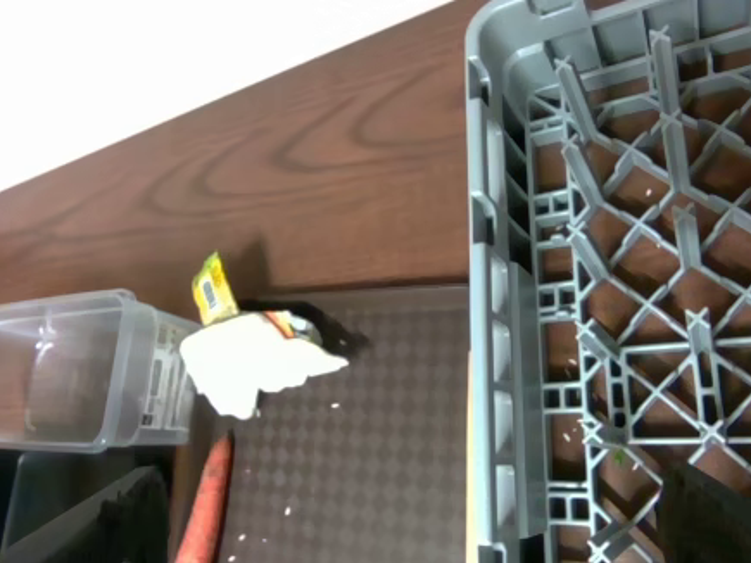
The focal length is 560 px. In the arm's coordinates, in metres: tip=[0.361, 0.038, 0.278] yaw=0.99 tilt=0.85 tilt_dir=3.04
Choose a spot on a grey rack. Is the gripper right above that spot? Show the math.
Grey rack: pixel (732, 137)
Spot straight below the gripper: (638, 490)
Error right in the picture ≈ 0.078 m
Error up in the picture ≈ 0.207 m
Picture right, in the arm's axes = (cos(yaw), sin(yaw)) = (cos(0.99), sin(0.99)) = (0.549, 0.836)
Picture up, in the arm's axes = (-sin(yaw), cos(yaw)) = (-0.836, 0.549)
Move = error right * picture right + error up * picture up = 0.078 * (0.549, 0.836) + 0.207 * (-0.836, 0.549) = (-0.130, 0.179) m
Target = tip + move = (0.361, 0.038) + (-0.130, 0.179) = (0.231, 0.217) m
Length of the move = sqrt((-0.130)^2 + 0.179^2) = 0.221 m
Lined up (within 0.02 m)? 0.221 >= 0.02, so no
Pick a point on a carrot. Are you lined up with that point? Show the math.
Carrot: pixel (211, 501)
Spot straight below the gripper: (638, 490)
Error right in the picture ≈ -0.334 m
Error up in the picture ≈ -0.012 m
Picture right, in the arm's axes = (cos(yaw), sin(yaw)) = (cos(0.99), sin(0.99)) = (0.549, 0.836)
Picture up, in the arm's axes = (-sin(yaw), cos(yaw)) = (-0.836, 0.549)
Move = error right * picture right + error up * picture up = -0.334 * (0.549, 0.836) + (-0.012) * (-0.836, 0.549) = (-0.173, -0.286) m
Target = tip + move = (0.361, 0.038) + (-0.173, -0.286) = (0.188, -0.248) m
Length of the move = sqrt((-0.173)^2 + (-0.286)^2) = 0.334 m
Lined up (within 0.02 m)? 0.334 >= 0.02, so no
